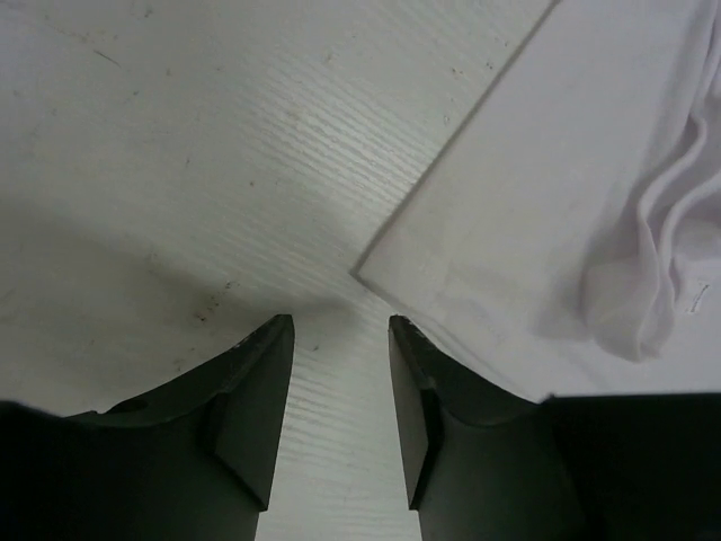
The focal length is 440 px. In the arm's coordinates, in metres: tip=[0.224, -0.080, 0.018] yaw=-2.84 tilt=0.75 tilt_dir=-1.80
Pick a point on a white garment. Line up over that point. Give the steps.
White garment: pixel (579, 174)
Spot straight below the gripper: (325, 315)
Offset right in the image ≈ 0.119 m
Offset up in the image ≈ 0.049 m
Image right, in the arm's axes = (cos(yaw), sin(yaw)) = (cos(-2.84), sin(-2.84)) = (-0.955, -0.297)
Image up, in the arm's axes = (-sin(yaw), cos(yaw)) = (0.297, -0.955)
Move = offset right · image right + offset up · image up = 0.119 · (-0.955, -0.297) + 0.049 · (0.297, -0.955) = (-0.099, -0.082) m
Target = tip + move = (0.224, -0.080) + (-0.099, -0.082) = (0.125, -0.162) m
Length of the move = √((-0.099)² + (-0.082)²) = 0.129 m
Lined up before the move (within 0.02 m)? 0.129 ≥ 0.02, so no
